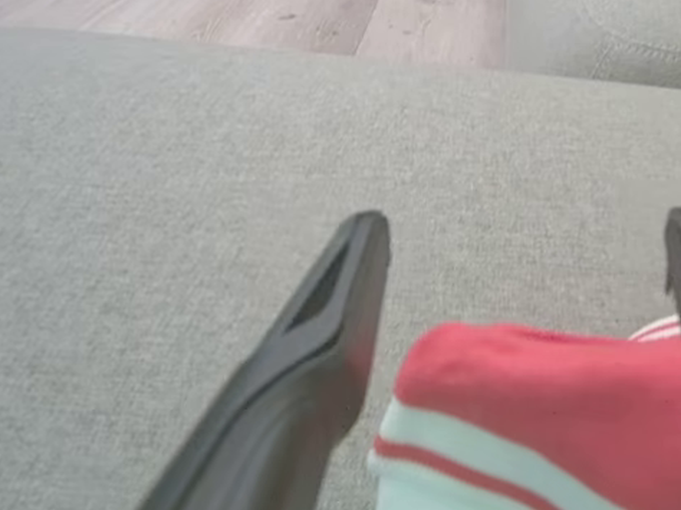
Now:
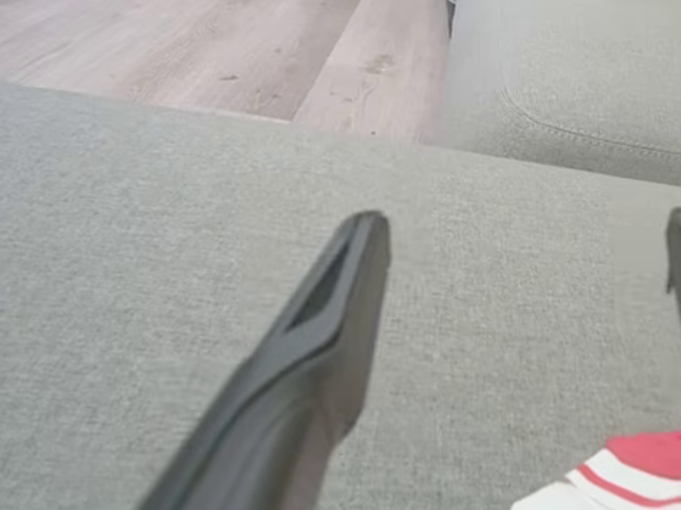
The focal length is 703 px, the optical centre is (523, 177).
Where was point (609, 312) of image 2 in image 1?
out of view
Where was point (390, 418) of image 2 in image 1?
hidden
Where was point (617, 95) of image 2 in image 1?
out of view
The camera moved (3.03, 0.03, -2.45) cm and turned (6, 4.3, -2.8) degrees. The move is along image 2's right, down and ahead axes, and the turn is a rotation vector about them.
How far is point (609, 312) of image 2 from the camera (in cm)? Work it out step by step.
In image 1: out of view, so can't triangulate
Depth by eye ≈ 29.2 cm
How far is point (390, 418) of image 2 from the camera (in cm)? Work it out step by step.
In image 1: hidden, so can't triangulate
Depth by eye ≈ 22.2 cm
